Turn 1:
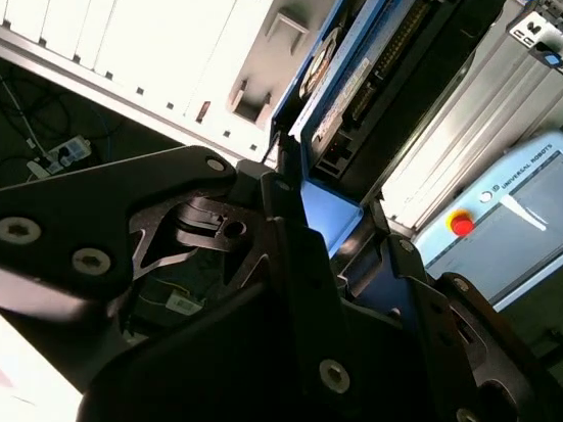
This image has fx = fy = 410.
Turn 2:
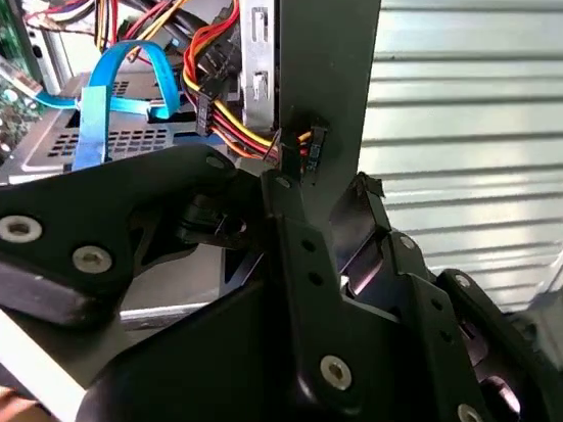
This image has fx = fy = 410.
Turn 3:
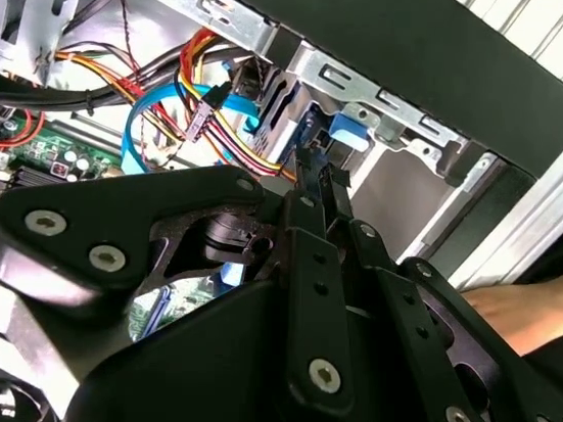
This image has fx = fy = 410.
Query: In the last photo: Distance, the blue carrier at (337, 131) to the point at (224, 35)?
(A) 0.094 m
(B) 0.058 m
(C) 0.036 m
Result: (B)
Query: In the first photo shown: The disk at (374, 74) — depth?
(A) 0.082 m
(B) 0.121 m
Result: (B)
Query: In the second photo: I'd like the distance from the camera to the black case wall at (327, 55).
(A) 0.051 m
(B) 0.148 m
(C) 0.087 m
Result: (B)
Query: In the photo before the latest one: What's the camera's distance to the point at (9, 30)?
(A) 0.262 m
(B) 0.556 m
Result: (A)
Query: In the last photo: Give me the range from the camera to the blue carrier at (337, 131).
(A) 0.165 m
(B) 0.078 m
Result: (A)
